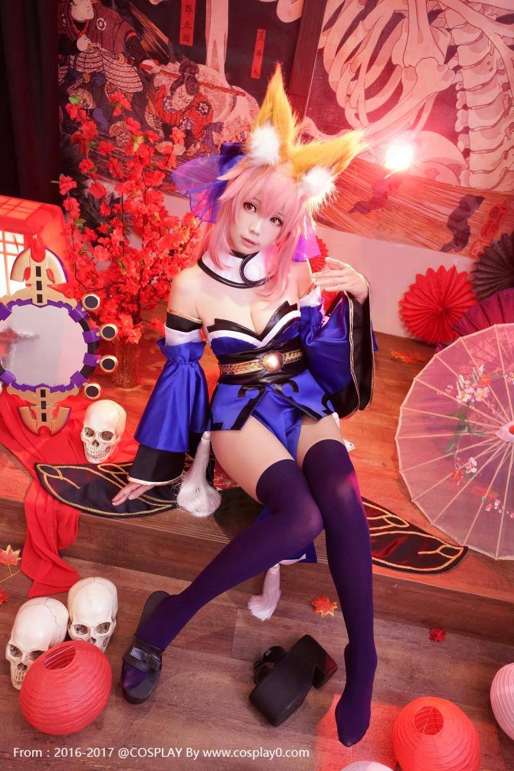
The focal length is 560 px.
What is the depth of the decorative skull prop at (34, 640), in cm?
118.4
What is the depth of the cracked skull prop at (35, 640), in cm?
118.4
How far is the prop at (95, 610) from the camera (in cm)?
125.7
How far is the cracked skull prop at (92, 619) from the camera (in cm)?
125.7
